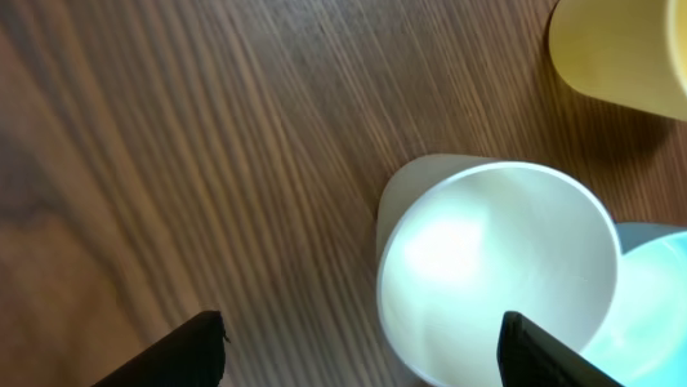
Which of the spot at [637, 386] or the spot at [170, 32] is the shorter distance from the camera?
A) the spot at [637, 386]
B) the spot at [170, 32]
B
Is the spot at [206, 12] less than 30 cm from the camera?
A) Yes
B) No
A
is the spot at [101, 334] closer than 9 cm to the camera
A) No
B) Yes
A
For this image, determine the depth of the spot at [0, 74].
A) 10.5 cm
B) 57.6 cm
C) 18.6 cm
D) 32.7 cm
C
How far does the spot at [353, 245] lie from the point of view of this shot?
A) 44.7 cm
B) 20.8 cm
B
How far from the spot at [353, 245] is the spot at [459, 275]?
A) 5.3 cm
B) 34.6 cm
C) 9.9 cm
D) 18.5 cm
A
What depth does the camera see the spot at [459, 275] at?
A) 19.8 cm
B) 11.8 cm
A
